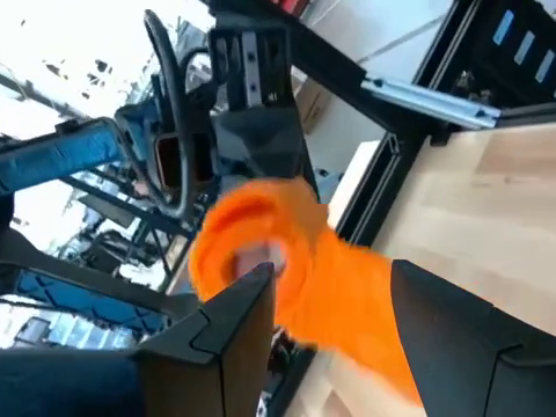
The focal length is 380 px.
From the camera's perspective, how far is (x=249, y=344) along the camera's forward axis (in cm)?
6.5

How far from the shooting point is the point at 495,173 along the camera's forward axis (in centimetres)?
34.3

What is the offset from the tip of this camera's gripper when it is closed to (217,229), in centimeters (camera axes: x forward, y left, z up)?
(2.9, 3.9, 1.2)

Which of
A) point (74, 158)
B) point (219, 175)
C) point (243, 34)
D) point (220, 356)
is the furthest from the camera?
point (74, 158)

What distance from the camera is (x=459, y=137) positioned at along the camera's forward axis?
416 mm

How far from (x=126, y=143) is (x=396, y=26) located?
3051 mm

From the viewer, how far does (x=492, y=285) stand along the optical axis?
29.0cm

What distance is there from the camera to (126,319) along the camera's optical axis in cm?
42.1

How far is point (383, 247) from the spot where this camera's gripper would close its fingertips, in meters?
0.358

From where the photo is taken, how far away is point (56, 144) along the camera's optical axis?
1.150 feet

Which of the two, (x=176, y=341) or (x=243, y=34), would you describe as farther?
(x=243, y=34)

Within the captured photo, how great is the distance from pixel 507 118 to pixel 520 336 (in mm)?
371

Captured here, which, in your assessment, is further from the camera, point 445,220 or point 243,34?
point 445,220

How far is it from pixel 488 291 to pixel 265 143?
0.701 ft

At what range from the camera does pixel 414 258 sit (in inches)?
15.39

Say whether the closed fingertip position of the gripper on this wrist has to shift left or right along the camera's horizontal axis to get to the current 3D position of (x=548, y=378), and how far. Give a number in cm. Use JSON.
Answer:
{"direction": "right", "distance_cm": 1.8}

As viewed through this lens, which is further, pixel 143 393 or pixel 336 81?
pixel 336 81

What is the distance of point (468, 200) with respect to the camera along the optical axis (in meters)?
0.358

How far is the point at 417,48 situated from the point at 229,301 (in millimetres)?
2638

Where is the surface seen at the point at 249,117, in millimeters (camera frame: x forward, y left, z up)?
(256, 19, 62)

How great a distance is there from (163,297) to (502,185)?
38.3 centimetres

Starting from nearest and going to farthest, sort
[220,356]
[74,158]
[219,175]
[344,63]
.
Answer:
[220,356] < [219,175] < [74,158] < [344,63]

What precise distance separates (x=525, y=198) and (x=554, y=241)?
0.051m

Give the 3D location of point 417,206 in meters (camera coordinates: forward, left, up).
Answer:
(0.427, -0.162, 0.002)

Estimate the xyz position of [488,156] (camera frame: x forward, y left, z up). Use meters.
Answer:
(0.361, -0.210, 0.051)

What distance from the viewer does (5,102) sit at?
3338mm

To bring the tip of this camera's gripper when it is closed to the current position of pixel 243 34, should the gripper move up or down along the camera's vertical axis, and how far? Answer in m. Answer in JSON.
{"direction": "up", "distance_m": 0.133}
